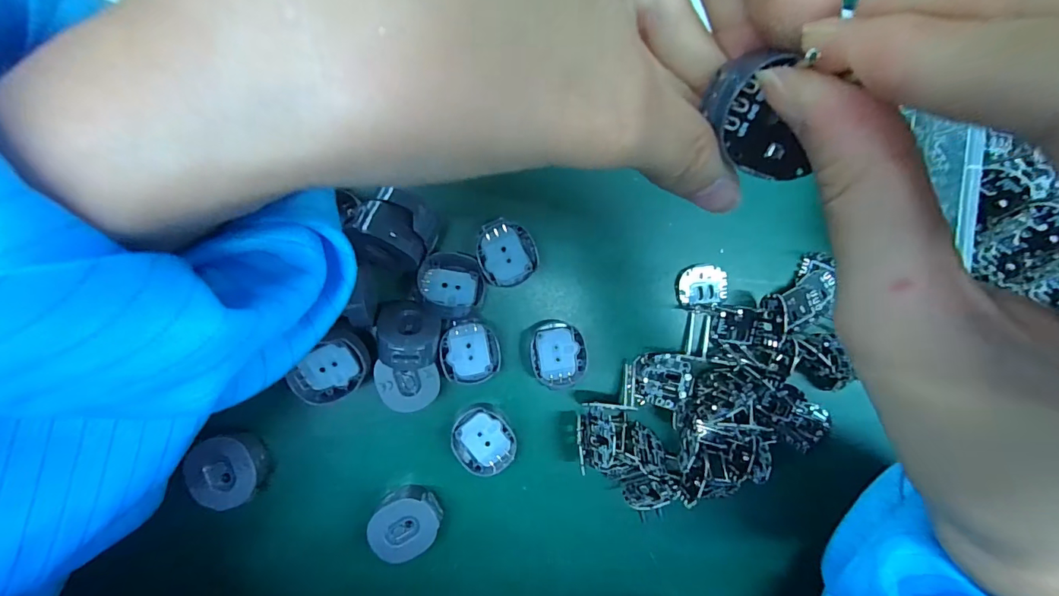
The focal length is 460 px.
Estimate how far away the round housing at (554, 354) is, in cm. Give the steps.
Endpoints: (557, 319), (557, 389)
Physical span ~ 3.1 cm
Apparent span = 389 - 319 = 70 px
Distance = focal length * physical span / apparent span = 460 * 3.1 / 70 = 20.4 cm
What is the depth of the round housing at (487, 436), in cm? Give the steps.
Endpoints: (484, 404), (484, 476)
Physical span ~ 3.2 cm
Apparent span = 476 - 404 = 72 px
Distance = focal length * physical span / apparent span = 460 * 3.2 / 72 = 20.4 cm
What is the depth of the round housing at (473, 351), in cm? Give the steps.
Endpoints: (470, 318), (470, 384)
Physical span ~ 2.8 cm
Apparent span = 384 - 318 = 66 px
Distance = focal length * physical span / apparent span = 460 * 2.8 / 66 = 19.5 cm
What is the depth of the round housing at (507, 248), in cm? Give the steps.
Endpoints: (502, 218), (502, 287)
Physical span ~ 3.0 cm
Apparent span = 287 - 218 = 69 px
Distance = focal length * physical span / apparent span = 460 * 3.0 / 69 = 20.0 cm
